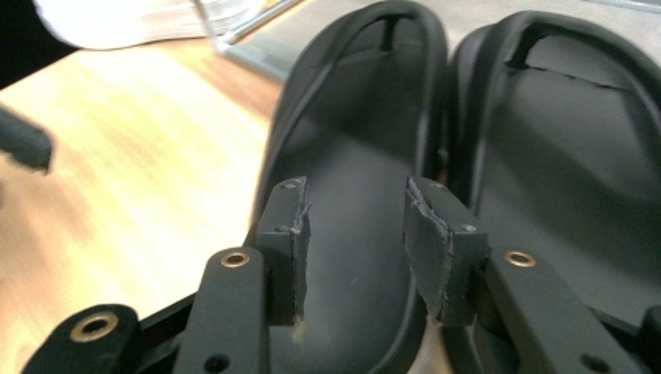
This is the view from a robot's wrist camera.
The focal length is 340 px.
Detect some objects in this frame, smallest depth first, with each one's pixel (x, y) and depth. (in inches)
1. black rubber sandal: [555, 122], 8.0 in
2. black rubber sandal: [359, 112], 8.1 in

